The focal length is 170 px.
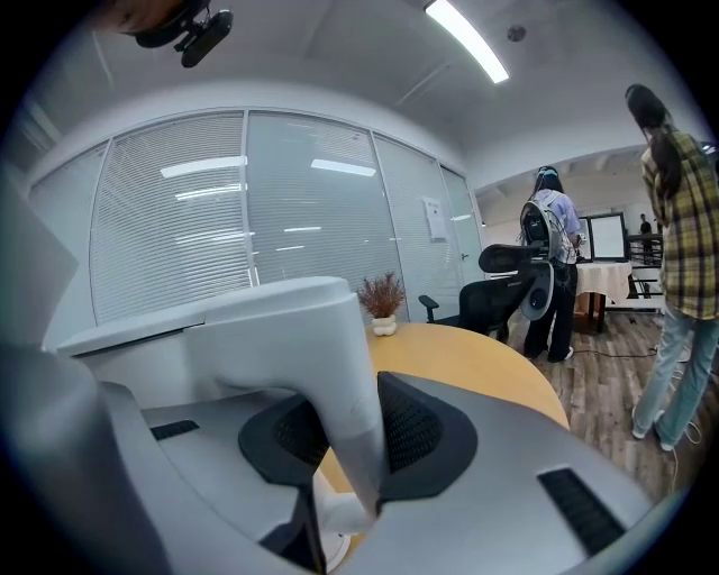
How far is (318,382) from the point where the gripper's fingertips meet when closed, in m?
0.042

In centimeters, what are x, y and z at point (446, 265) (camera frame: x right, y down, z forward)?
(94.7, -24.3, 174.5)

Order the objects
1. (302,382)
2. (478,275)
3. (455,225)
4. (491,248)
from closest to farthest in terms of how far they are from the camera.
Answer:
(302,382) → (491,248) → (455,225) → (478,275)

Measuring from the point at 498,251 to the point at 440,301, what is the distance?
44.54 inches

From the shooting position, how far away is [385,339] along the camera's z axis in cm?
65.6

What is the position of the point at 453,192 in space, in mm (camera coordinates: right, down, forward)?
(1279, -1314, 1994)

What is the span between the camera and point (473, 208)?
2317 mm

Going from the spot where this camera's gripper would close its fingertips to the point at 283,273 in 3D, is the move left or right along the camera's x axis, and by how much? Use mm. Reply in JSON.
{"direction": "left", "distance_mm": 426}

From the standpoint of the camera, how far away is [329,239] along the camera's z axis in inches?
41.49

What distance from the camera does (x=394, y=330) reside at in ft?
2.276

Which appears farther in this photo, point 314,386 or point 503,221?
point 503,221

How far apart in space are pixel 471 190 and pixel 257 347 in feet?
11.075

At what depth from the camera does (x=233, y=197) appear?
75.4 cm

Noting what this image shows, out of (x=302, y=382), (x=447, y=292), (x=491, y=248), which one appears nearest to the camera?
(x=302, y=382)

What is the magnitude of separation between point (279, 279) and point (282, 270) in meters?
0.054

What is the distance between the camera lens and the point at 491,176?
78.97 inches

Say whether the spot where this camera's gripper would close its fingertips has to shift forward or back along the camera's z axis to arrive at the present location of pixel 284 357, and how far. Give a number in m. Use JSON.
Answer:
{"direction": "back", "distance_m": 0.041}

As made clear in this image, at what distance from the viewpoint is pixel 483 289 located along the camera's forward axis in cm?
70.3

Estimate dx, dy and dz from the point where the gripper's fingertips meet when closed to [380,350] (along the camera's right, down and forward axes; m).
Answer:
(0.075, 0.167, 0.460)

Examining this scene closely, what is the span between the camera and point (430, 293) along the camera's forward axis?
5.139 ft

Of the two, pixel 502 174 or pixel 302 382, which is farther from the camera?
pixel 502 174

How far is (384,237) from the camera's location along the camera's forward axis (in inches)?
50.89

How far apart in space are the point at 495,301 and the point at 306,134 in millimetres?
1646

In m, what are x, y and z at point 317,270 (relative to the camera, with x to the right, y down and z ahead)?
(-0.262, -0.106, 1.006)

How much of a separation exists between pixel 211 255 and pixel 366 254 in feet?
3.136

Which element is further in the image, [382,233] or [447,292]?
[447,292]

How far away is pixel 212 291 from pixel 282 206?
0.615 m
